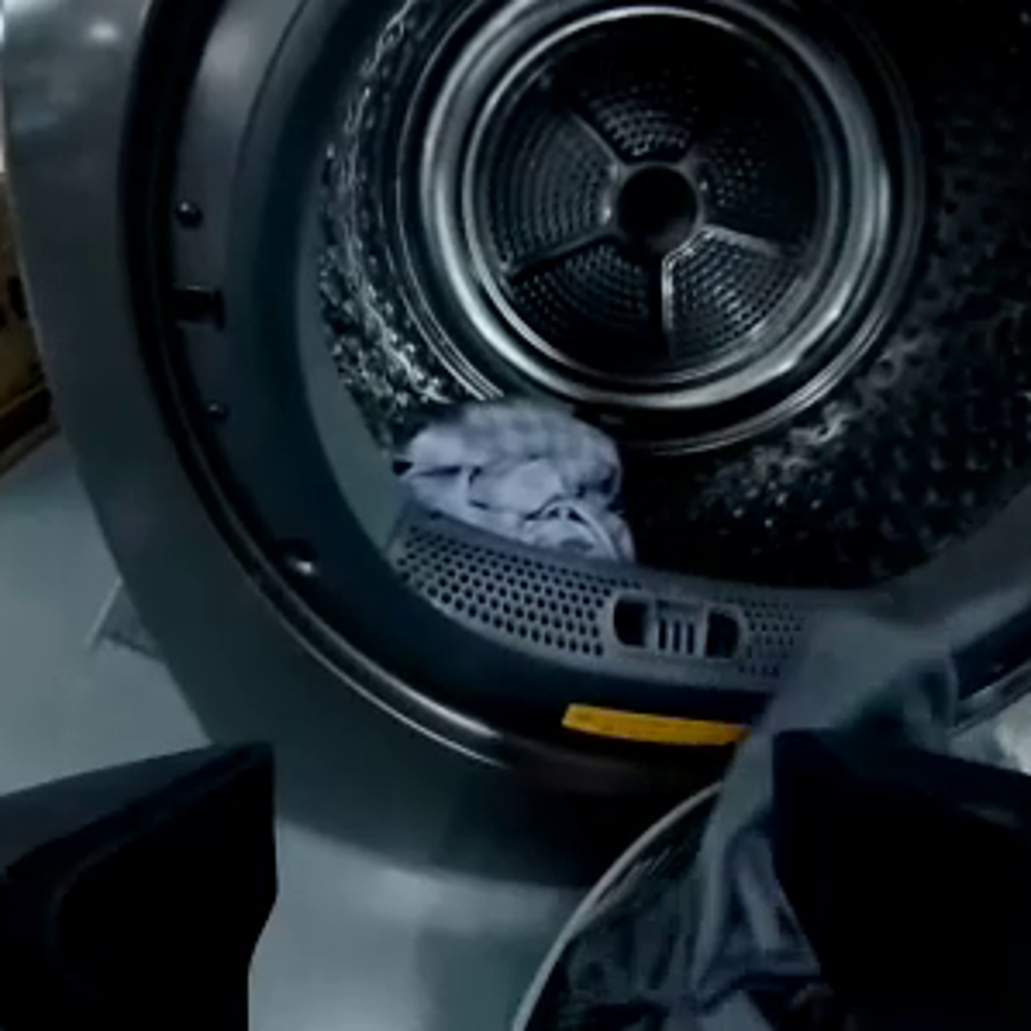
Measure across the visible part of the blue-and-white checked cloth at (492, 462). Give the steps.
Physical size ≈ 14.0 cm
Edge pixels: (412, 439), (618, 498)
Size in the image = √((618 − 412)² + (498 − 439)²) = 214 px
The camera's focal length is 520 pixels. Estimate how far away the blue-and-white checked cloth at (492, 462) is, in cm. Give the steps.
Depth = focal length × physical size / size in the image = 520 × 14.0 / 214 = 34.0 cm
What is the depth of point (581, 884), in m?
0.395
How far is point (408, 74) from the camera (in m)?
0.418
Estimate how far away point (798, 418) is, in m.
0.575
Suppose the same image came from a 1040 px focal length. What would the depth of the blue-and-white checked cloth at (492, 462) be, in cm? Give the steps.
Depth = focal length × physical size / size in the image = 1040 × 14.0 / 214 = 68.0 cm
